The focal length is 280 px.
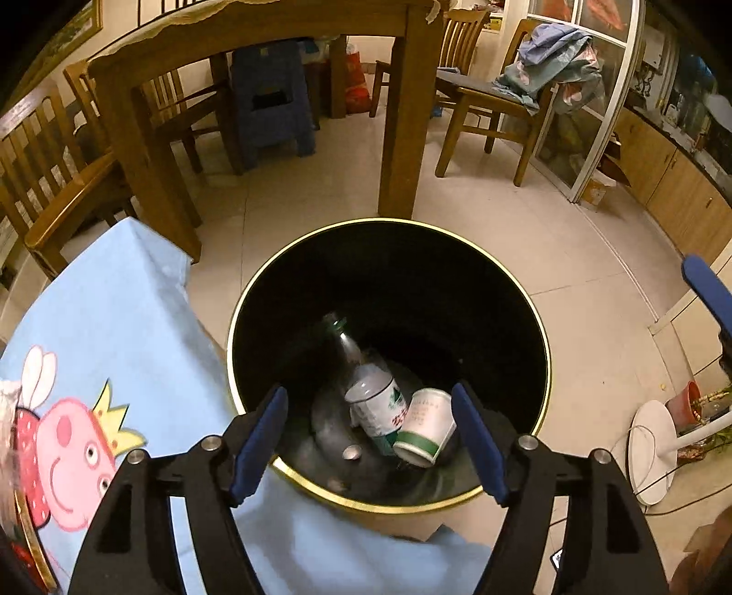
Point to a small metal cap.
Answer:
(353, 452)

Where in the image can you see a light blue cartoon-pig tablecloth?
(114, 344)

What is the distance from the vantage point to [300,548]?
0.093 metres

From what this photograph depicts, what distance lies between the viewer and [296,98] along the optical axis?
0.910 m

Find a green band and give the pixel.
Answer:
[418, 444]

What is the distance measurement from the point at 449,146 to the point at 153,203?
1.080m

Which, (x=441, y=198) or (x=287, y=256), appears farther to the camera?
(x=441, y=198)

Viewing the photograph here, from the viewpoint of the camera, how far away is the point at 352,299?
0.305 meters

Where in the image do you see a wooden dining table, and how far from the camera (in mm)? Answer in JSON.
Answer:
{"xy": [402, 137], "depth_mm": 612}

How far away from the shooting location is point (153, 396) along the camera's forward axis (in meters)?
0.127

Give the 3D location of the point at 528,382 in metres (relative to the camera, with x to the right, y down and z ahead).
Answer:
(0.129, 0.053, 0.195)

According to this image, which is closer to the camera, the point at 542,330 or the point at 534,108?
the point at 542,330

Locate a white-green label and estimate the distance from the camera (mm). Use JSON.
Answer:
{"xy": [366, 389], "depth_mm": 308}

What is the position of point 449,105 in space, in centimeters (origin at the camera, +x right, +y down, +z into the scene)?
(38.6, -99.5, 100.4)

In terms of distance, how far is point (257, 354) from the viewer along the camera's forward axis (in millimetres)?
214

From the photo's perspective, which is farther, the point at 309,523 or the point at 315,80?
the point at 315,80

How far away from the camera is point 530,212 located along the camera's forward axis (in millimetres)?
1020

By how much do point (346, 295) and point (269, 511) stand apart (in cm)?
22.9

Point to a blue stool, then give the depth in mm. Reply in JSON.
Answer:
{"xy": [275, 101], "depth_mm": 922}

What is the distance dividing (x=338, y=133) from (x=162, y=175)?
3.695 feet

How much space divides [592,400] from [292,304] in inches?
32.33

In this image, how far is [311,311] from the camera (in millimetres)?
282

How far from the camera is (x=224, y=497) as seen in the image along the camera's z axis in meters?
0.054
